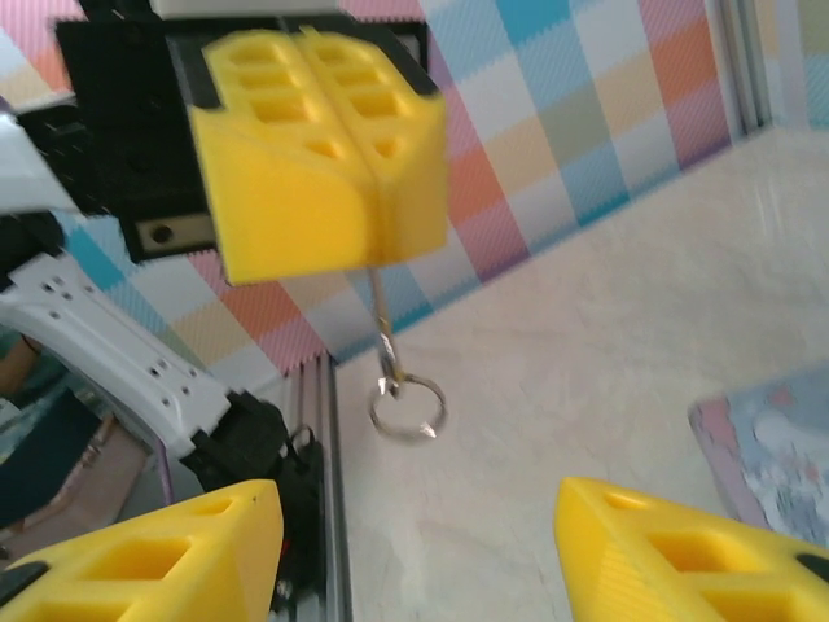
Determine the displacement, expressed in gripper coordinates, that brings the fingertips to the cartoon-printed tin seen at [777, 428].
right by 0.203m, down by 0.109m, forward by 0.156m

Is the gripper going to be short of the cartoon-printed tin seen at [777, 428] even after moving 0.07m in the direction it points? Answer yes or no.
yes

